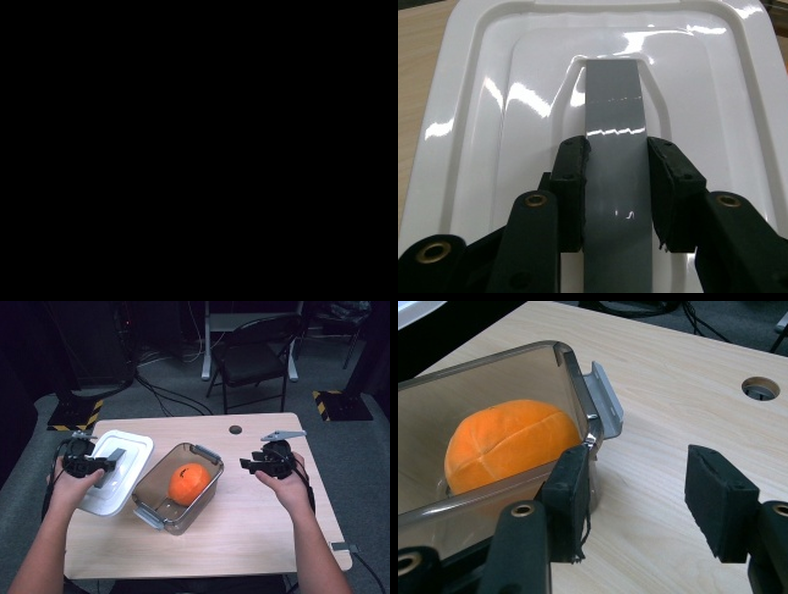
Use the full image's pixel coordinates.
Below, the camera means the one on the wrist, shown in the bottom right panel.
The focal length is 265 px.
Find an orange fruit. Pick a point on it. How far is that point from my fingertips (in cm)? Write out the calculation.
Where the fingertips would meet: pixel (636, 467), depth ~ 11.2 cm
Orange fruit: pixel (503, 441), depth ~ 19.8 cm
Ahead = object depth - fingertip depth = 19.8 - 11.2 = 8.6 cm
Right of the fingertips ~ -9.3 cm
Down from the fingertips ~ -1.3 cm
Straight-line distance = sqrt(ahead**2 + right**2 + down**2) = sqrt(8.6**2 + (-9.3)**2 + (-1.3)**2) = 12.7 cm
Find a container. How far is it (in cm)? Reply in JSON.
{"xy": [479, 368], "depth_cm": 26.7}
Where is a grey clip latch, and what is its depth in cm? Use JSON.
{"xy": [608, 401], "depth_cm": 23.8}
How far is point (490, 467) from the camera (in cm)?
19.2
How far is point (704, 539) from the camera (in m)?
0.264
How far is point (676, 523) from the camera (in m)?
0.276
